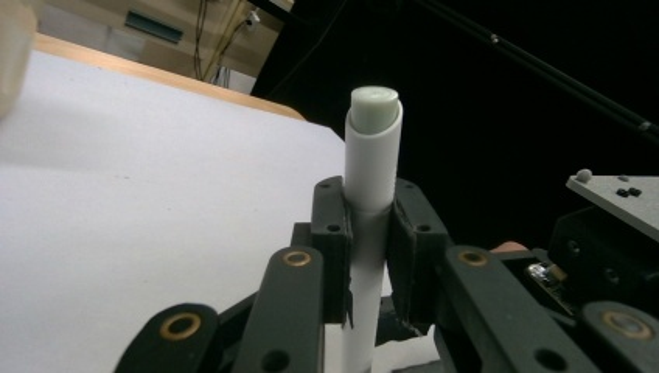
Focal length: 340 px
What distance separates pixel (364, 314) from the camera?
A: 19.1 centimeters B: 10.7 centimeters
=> B
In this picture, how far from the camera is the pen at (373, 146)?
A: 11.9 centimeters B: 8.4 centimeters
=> B
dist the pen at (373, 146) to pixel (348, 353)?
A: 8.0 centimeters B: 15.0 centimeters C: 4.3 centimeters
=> A
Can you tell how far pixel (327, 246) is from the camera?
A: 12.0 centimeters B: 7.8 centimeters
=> B
